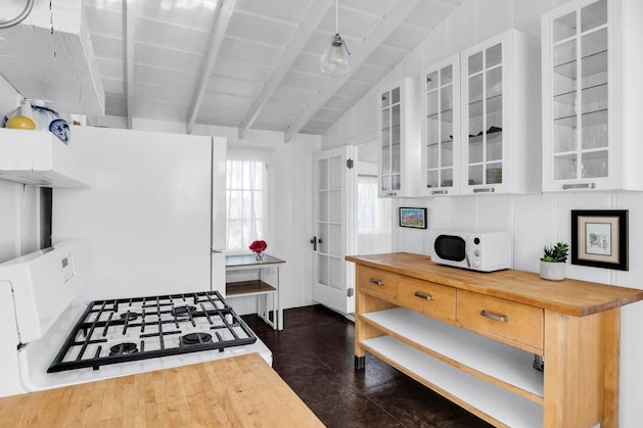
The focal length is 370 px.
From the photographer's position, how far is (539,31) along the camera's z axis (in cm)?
234

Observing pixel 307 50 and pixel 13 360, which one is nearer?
pixel 13 360

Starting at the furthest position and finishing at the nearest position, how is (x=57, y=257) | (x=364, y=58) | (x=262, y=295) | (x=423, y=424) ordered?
(x=262, y=295) → (x=364, y=58) → (x=423, y=424) → (x=57, y=257)

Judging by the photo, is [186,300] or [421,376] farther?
[421,376]

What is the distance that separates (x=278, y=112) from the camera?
4291 mm

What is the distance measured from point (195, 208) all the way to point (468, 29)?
94.7 inches

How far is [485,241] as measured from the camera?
224 cm

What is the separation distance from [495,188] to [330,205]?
2576 millimetres

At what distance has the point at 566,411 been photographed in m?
1.67

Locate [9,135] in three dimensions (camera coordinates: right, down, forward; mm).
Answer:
(-801, -202, 958)

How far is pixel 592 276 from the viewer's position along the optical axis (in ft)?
6.74

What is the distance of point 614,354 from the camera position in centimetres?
190

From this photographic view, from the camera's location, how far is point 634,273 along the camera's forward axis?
74.3 inches

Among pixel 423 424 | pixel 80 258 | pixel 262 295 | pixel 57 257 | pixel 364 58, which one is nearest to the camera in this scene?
pixel 57 257

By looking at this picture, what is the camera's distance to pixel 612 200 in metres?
1.98

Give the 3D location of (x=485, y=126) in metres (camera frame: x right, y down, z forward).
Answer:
(1.02, -0.55, 2.34)

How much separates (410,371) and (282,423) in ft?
6.22

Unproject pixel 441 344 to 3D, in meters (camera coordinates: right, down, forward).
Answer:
(0.76, 0.83, 2.37)

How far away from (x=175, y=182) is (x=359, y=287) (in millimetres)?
1656

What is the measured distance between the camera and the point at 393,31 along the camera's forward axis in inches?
119

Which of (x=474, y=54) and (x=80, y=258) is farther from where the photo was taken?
(x=474, y=54)

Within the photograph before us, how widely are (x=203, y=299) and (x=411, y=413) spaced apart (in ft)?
5.09

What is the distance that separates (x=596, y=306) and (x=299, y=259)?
145 inches
